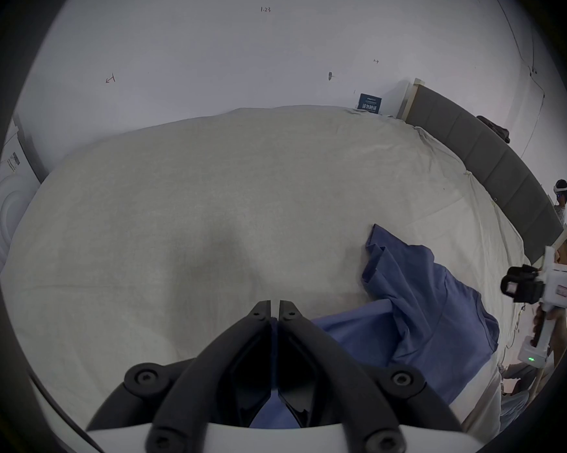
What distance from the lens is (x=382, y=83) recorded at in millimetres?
745

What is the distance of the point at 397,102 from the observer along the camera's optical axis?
86.7cm

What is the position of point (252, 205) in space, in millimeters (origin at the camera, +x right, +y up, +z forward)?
(-53, 37, 317)

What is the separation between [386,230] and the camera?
311 millimetres

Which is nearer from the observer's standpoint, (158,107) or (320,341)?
(320,341)

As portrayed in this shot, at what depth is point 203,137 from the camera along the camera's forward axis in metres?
0.47

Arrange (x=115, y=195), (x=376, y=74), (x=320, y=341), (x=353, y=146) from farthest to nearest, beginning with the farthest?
(x=376, y=74)
(x=353, y=146)
(x=115, y=195)
(x=320, y=341)

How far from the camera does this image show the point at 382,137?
1.978 ft

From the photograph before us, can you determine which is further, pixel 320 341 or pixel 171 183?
pixel 171 183

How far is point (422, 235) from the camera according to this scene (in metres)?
0.33

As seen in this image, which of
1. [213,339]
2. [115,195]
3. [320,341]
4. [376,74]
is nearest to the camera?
[320,341]

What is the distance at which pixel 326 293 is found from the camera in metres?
0.24

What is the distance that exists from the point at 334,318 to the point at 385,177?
0.40 m

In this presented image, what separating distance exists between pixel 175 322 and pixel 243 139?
18.30 inches

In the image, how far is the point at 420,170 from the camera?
1.630ft

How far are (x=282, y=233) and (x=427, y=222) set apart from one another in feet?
1.16

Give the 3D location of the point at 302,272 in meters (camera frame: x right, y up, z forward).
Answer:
(0.027, -0.065, 0.252)

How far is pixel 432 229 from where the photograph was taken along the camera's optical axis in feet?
1.13

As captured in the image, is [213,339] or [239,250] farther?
[239,250]

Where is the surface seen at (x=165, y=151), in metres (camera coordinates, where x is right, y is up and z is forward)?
(-0.325, 0.207, 0.412)

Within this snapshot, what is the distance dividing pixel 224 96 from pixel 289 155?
1.624ft

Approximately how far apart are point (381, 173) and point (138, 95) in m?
0.94

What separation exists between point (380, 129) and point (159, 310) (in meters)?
0.92
